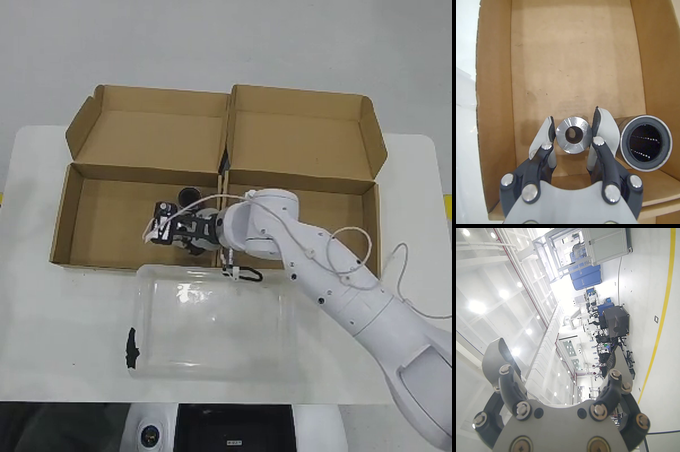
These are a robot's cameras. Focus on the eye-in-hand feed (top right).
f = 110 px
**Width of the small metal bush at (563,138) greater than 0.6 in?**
yep

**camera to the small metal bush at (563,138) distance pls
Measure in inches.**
approximately 4.3 in

